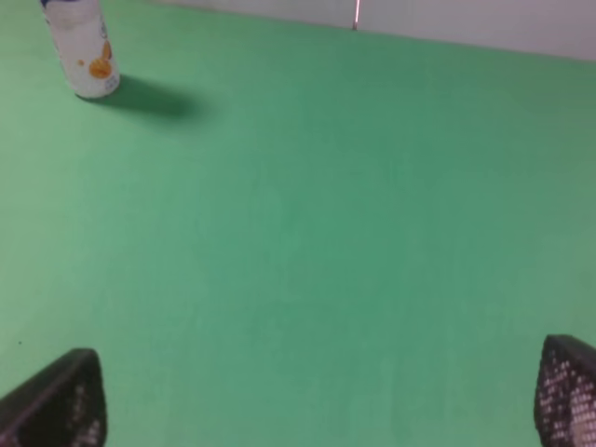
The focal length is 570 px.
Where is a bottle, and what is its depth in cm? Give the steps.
Location: (82, 47)
Endpoints: (58, 52), (108, 38)
Size in the image = √((108 - 58)² + (52 - 38)²) = 52 px
Physical size ≈ 4.6 cm
Depth = focal length · physical size / size in the image = 570 · 4.6 / 52 = 50.4 cm
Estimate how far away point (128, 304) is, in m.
0.42
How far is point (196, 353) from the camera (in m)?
0.39
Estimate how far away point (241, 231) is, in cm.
46.4
